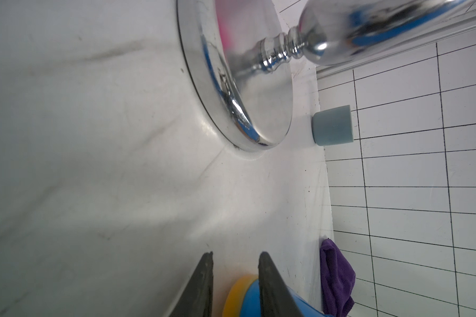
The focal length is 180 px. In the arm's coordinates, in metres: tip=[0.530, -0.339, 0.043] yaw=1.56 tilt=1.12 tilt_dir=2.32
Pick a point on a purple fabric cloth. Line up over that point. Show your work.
Purple fabric cloth: pixel (337, 272)
Spot straight below the gripper: (204, 253)
Gap right in the picture ≈ 0.357 m
Gap up in the picture ≈ -0.109 m
Picture right, in the arm's axes = (cos(yaw), sin(yaw)) = (cos(1.56), sin(1.56)) = (0.011, 1.000)
Picture up, in the arm's axes = (-sin(yaw), cos(yaw)) = (-1.000, 0.011)
Move = gap right × picture right + gap up × picture up = 0.357 × (0.011, 1.000) + (-0.109) × (-1.000, 0.011) = (0.113, 0.356) m
Target = tip + move = (0.530, -0.339) + (0.113, 0.356) = (0.643, 0.017) m
Length of the move = √(0.113² + 0.356²) = 0.374 m
Lined up to begin with (within 0.02 m)? 0.374 ≥ 0.02, so no
